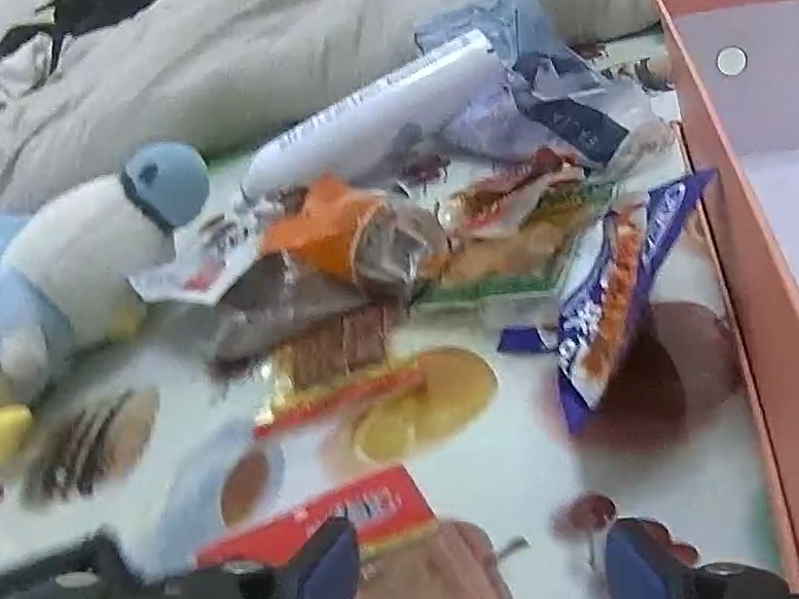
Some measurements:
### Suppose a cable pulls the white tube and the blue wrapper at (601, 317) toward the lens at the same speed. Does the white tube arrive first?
No.

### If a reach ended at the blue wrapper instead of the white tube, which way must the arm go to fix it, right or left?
Left.

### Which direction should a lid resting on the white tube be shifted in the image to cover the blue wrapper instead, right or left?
Right.

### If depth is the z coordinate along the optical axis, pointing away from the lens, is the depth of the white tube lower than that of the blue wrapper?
No.

